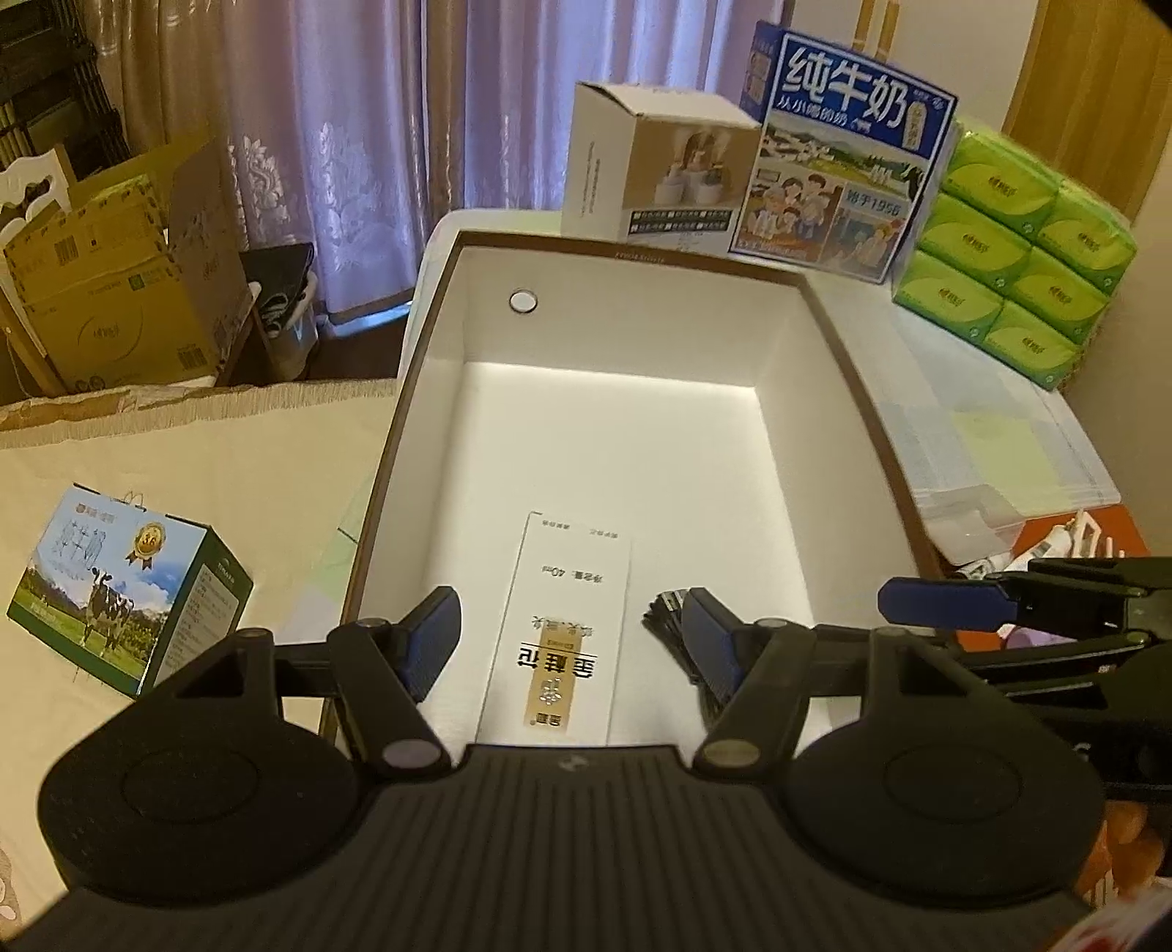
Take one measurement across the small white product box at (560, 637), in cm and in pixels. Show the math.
True size ≈ 5.8 cm
Edge pixels: (502, 625), (618, 649)
Size in pixels = √((618 - 502)² + (649 - 625)²) = 118 px
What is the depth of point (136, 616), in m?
0.397
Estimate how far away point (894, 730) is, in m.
0.057
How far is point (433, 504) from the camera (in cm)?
33.0
